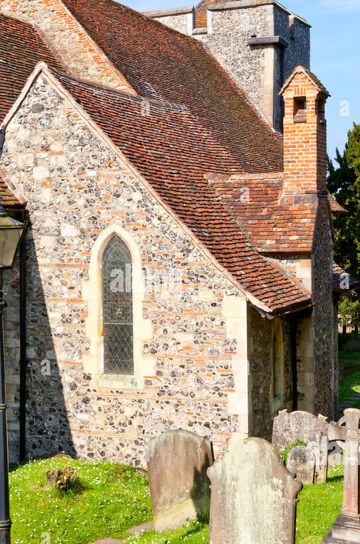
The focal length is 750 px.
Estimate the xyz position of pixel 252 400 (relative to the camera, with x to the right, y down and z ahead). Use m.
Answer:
(1.14, 2.02, 11.79)

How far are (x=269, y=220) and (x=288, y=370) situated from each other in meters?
2.83

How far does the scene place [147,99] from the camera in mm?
17204

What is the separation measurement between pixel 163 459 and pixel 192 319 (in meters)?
2.71

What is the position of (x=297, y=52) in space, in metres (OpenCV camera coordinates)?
(4.49, -8.36, 29.56)

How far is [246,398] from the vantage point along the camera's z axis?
11.4m

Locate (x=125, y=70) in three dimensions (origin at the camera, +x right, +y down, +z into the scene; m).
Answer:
(-1.29, -4.72, 17.95)

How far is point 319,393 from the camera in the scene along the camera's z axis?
15.3 m

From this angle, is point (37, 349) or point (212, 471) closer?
point (212, 471)

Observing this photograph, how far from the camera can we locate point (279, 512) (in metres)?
6.84

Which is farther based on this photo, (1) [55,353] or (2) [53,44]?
(2) [53,44]

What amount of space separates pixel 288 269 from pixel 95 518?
599cm

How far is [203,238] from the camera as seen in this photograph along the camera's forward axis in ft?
39.2

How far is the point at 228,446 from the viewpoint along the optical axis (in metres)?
11.5

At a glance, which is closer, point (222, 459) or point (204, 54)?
point (222, 459)

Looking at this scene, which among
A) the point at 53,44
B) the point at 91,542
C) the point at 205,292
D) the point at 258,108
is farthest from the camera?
the point at 258,108

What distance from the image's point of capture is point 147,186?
1200cm

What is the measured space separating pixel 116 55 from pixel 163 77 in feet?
6.49

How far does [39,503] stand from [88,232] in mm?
4494

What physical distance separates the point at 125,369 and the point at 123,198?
281 cm

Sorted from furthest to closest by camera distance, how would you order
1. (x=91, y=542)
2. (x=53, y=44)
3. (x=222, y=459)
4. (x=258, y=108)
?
(x=258, y=108), (x=53, y=44), (x=91, y=542), (x=222, y=459)

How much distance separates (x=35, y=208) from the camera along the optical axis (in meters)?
13.1

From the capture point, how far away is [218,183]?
14.9 metres
